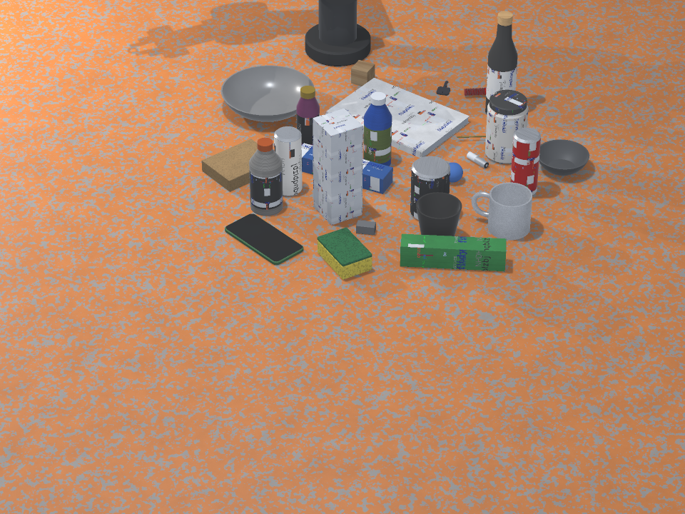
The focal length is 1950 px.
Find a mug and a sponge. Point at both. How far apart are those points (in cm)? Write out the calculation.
Mug: at (506, 210), depth: about 366.9 cm
Sponge: at (344, 253), depth: about 361.3 cm
Gap in the image plane: about 31.5 cm
Depth gap = 366.9 - 361.3 = 5.6 cm
Total distance = sqrt(gap in the image plane^2 + depth gap^2) = sqrt(31.5^2 + 5.6^2) = 32.0 cm
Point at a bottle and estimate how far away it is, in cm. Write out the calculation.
Position in the image: (265, 179)
Edges: (250, 177), (282, 176)
Size in pixels = sqrt((282 - 250)^2 + (177 - 176)^2) = 32 px
True size: about 6.1 cm
Distance from the camera = focal length * true size / size in pixels = 1950 * 6.1 / 32 = 371.7 cm
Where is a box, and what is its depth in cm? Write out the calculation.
Position in the image: (453, 252)
Edges: (400, 250), (505, 255)
Size in pixels = sqrt((505 - 400)^2 + (255 - 250)^2) = 105 px
True size: about 19.4 cm
Distance from the camera = focal length * true size / size in pixels = 1950 * 19.4 / 105 = 360.3 cm
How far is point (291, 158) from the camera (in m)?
3.765
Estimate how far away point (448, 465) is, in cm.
321.4
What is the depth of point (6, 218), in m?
3.762
